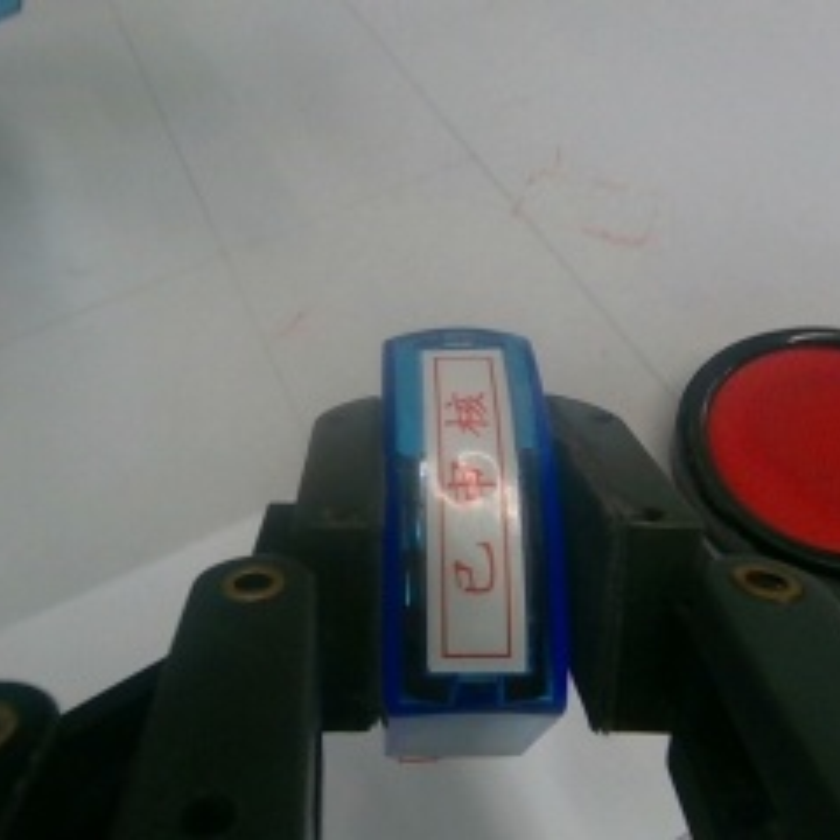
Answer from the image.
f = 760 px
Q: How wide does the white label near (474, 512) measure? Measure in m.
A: 0.010 m
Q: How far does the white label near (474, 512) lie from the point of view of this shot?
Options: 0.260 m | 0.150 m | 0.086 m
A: 0.086 m
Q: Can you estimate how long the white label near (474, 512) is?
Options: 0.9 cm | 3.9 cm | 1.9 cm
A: 3.9 cm
